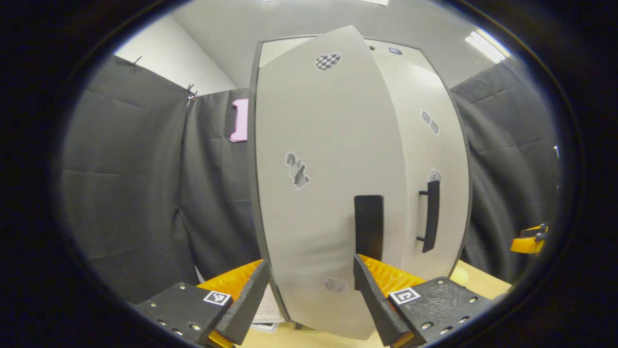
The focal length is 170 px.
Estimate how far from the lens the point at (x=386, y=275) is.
3.6 in
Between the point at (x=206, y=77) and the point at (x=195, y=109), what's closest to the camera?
the point at (x=195, y=109)
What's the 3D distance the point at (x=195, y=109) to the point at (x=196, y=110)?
0.7 in
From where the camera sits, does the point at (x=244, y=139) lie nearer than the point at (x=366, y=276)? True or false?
false
